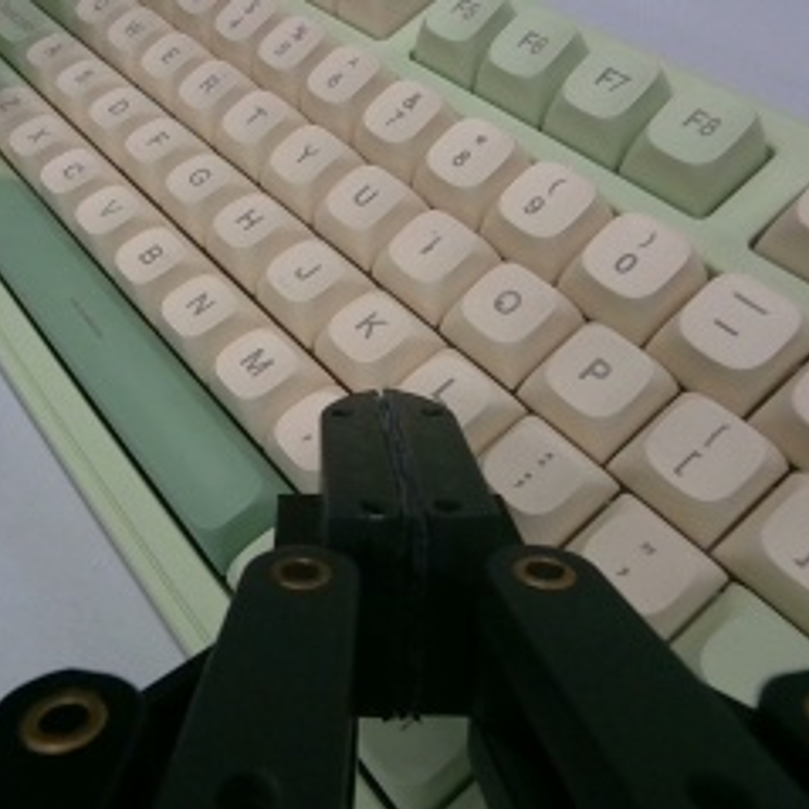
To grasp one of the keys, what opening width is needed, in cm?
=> 1.7
